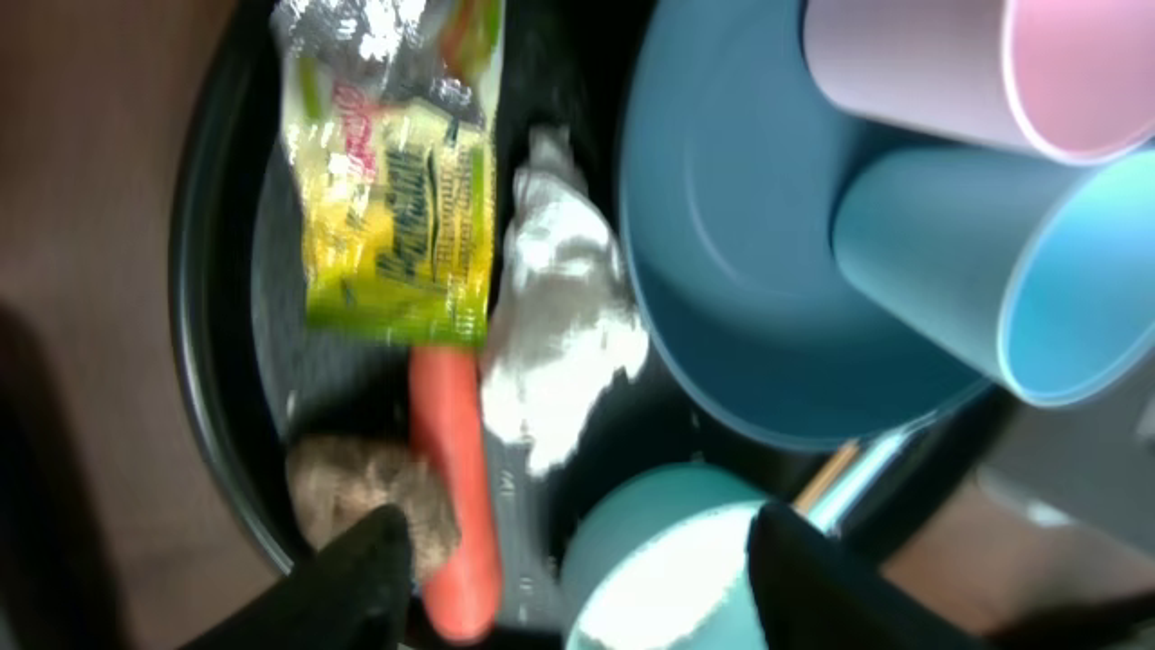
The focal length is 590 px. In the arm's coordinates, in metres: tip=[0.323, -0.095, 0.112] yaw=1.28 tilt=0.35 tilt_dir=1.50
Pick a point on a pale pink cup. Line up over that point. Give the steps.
Pale pink cup: pixel (1069, 47)
Where the gripper would land: (474, 325)
Gap right in the image ≈ 0.151 m
Gap up in the image ≈ 0.079 m
Image right, in the arm's axes = (cos(yaw), sin(yaw)) = (cos(1.28), sin(1.28)) = (0.287, 0.958)
Image up, in the arm's axes = (-sin(yaw), cos(yaw)) = (-0.958, 0.287)
Move = gap right × image right + gap up × image up = 0.151 × (0.287, 0.958) + 0.079 × (-0.958, 0.287) = (-0.032, 0.167) m
New position = tip + move = (0.323, -0.095) + (-0.032, 0.167) = (0.291, 0.072) m
Length of the move = √((-0.032)² + 0.167²) = 0.170 m
Lined up already (within 0.02 m)? 0.170 ≥ 0.02, so no
